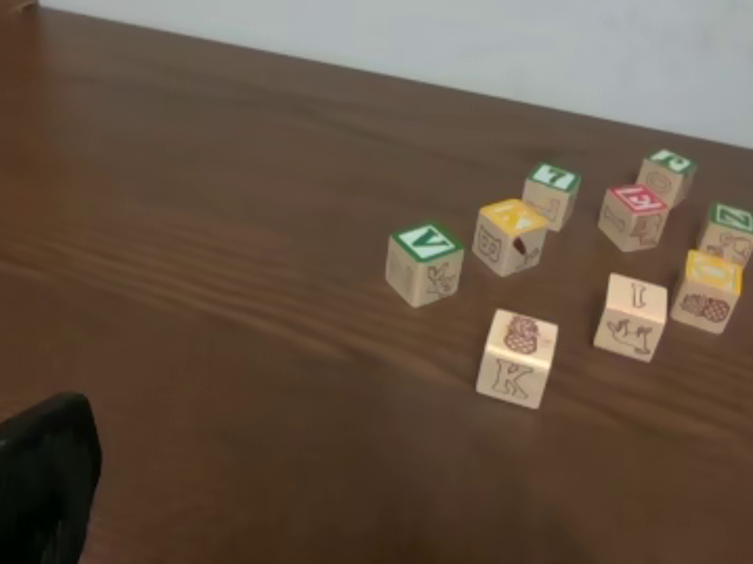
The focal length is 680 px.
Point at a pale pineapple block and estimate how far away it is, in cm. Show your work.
Pixel: (707, 294)
Opposite edges: (698, 325), (718, 259)
Span in pixels = √((718 - 698)² + (325 - 259)²) = 69 px
True span ≈ 3.8 cm
Depth = focal length · true span / span in pixels = 680 · 3.8 / 69 = 37.4 cm
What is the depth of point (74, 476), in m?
0.089
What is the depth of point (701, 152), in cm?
57.9
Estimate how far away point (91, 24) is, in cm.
66.6
